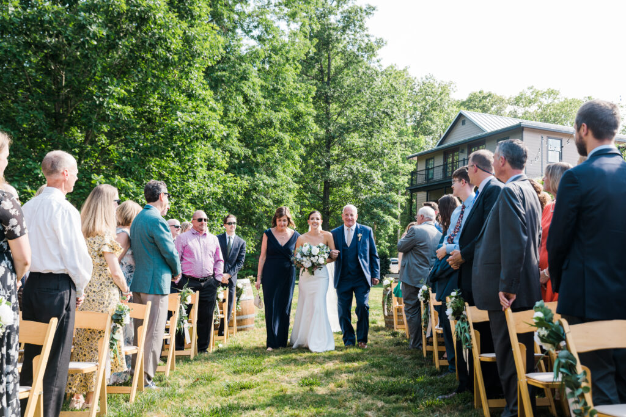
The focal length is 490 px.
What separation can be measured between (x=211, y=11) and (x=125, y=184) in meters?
11.6

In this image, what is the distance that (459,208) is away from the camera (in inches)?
238

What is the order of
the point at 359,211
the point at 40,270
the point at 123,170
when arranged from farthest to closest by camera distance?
the point at 359,211
the point at 123,170
the point at 40,270

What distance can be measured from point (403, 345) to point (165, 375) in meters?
4.19

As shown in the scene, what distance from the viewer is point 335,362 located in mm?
7449

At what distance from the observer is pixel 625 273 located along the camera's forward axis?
3041mm

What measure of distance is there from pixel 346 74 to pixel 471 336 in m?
26.5

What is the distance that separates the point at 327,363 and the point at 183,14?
13729 mm

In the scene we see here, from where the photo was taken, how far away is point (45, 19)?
12.3 m

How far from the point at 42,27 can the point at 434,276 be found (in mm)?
11956

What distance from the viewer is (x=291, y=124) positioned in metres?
25.9

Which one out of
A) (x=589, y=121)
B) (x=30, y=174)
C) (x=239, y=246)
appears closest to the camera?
(x=589, y=121)

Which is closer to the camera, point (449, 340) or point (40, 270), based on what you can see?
point (40, 270)

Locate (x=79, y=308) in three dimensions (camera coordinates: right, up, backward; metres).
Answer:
(-2.48, -1.06, -5.20)

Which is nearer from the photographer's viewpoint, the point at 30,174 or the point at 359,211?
the point at 30,174

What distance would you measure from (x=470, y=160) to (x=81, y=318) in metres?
3.99

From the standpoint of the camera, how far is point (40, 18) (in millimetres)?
12375

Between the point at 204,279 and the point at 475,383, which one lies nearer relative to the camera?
the point at 475,383

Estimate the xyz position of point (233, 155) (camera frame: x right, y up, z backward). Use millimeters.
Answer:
(-3723, 2482, -22859)

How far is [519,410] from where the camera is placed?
4047 millimetres

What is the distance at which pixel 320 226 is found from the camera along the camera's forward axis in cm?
891

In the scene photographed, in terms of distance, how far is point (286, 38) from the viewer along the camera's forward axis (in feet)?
81.6

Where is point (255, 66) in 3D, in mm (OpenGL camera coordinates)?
(-2717, 6741, -23281)
